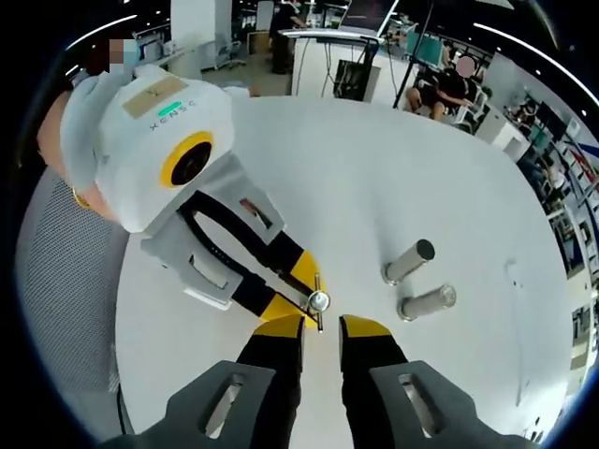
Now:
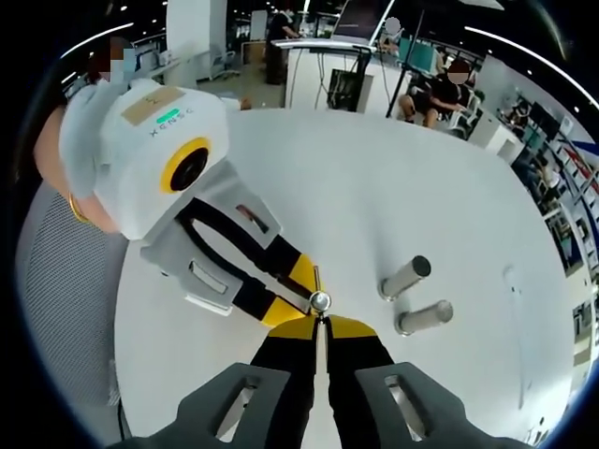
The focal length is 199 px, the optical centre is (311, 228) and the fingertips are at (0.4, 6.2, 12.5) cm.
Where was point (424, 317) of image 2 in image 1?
[427, 302]
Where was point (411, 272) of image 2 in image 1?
[415, 256]
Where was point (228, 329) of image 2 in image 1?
[229, 323]
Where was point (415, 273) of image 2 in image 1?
[419, 256]
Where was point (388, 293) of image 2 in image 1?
[392, 277]
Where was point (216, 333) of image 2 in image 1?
[217, 326]
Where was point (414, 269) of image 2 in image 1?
[418, 253]
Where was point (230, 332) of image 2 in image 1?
[231, 326]
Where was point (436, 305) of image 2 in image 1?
[438, 289]
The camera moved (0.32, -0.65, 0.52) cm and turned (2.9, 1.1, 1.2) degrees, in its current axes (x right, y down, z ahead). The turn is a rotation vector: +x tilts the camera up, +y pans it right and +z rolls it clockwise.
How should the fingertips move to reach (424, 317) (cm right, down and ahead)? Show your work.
Match in image 1: (427, 302)
Lens distortion: too large to triangulate
Estimated depth ≈ 13.2 cm
Right of the camera ≈ 9.3 cm
Down from the camera ≈ 7.4 cm
Offset = (right, down, depth) - fingertips = (9.3, 7.4, 13.2) - (0.4, 6.2, 12.5) = (8.9, 1.2, 0.7) cm
Between the fingers? no
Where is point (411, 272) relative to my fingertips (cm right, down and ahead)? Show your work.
Match in image 1: (415, 256)
Lens distortion: too large to triangulate
Estimated depth ≈ 13.9 cm
Right of the camera ≈ 7.8 cm
Down from the camera ≈ 3.5 cm
Offset = (right, down, depth) - fingertips = (7.8, 3.5, 13.9) - (0.4, 6.2, 12.5) = (7.4, -2.7, 1.4) cm
Between the fingers? no
